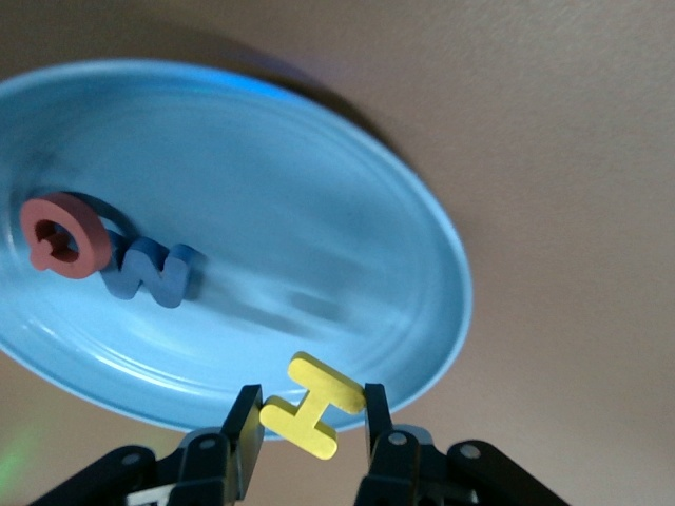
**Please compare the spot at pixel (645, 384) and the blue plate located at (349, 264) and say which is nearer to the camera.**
blue plate located at (349, 264)

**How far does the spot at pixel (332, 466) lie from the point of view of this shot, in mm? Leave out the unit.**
299

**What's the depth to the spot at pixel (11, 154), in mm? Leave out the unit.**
128

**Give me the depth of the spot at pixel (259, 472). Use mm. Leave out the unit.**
311

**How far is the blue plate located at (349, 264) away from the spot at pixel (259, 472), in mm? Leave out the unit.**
230

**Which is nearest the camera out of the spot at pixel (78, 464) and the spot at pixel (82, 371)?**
spot at pixel (82, 371)

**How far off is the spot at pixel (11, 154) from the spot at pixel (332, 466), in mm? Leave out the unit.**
272

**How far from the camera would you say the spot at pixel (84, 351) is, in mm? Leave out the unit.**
197

